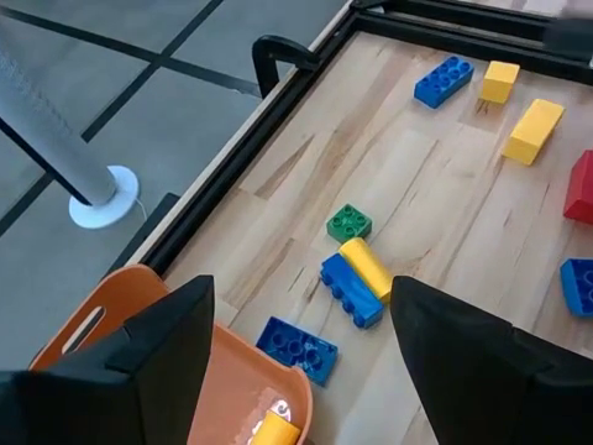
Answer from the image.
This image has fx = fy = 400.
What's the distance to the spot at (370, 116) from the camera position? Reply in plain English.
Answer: 19.1 inches, roughly.
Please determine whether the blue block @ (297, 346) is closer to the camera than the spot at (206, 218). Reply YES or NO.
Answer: YES
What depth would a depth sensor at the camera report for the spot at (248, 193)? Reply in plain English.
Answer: I'd say 17.8 inches.
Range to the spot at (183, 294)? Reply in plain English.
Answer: 3.5 inches.
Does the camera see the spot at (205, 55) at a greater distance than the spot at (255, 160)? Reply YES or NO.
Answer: YES
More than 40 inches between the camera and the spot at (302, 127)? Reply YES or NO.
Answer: NO
